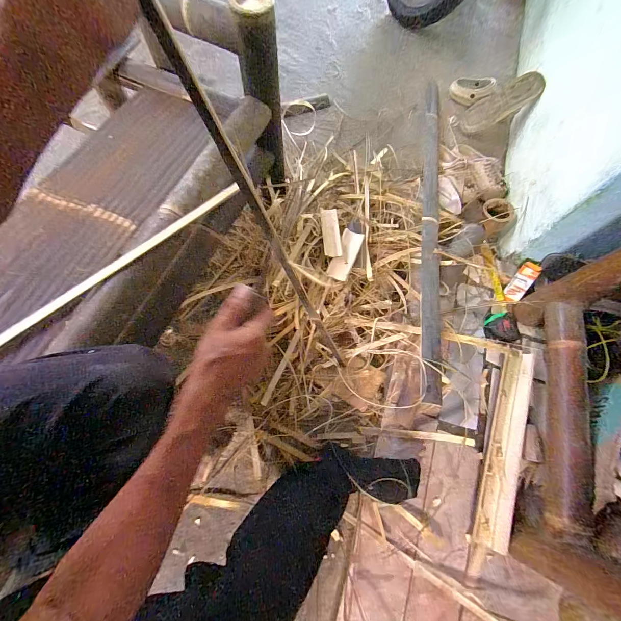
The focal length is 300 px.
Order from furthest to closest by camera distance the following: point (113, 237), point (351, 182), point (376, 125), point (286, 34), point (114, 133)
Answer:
point (286, 34)
point (376, 125)
point (351, 182)
point (114, 133)
point (113, 237)

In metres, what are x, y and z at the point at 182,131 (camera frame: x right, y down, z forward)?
(-0.276, -0.386, 0.643)

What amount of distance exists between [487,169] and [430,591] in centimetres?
112.1

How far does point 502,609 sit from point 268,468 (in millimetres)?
539

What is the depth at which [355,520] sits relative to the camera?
63.9 cm

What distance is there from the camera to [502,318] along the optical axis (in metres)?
0.78

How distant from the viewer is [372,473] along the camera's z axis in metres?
0.63

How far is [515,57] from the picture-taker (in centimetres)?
118.9

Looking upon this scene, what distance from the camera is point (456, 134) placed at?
1093 millimetres

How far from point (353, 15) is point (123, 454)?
1.83 meters

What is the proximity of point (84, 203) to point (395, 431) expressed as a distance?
0.80 meters

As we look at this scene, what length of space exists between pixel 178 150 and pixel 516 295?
0.90 m

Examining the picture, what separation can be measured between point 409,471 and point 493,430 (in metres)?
0.24

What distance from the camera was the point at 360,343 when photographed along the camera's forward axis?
76.9cm

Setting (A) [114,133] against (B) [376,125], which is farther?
(B) [376,125]

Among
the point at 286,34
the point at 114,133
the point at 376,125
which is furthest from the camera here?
the point at 286,34

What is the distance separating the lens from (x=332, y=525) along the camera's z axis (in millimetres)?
564

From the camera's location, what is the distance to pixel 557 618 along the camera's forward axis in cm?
58.6

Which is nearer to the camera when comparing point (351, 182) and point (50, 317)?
point (50, 317)

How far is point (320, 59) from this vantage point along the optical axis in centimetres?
123.4

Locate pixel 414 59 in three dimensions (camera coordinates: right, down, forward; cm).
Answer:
(41.8, -101.0, 120.4)

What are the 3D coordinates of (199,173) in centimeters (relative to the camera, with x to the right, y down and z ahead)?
(-21.7, -26.7, 58.1)

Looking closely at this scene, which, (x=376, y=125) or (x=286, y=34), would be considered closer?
(x=376, y=125)
